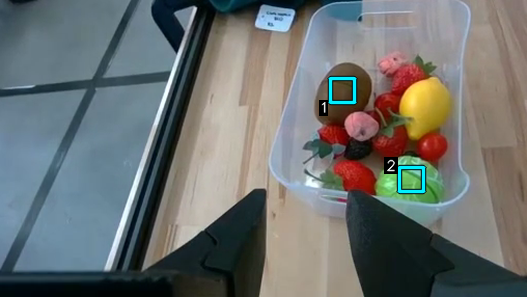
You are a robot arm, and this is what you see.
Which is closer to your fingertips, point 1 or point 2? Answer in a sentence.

That's point 2.

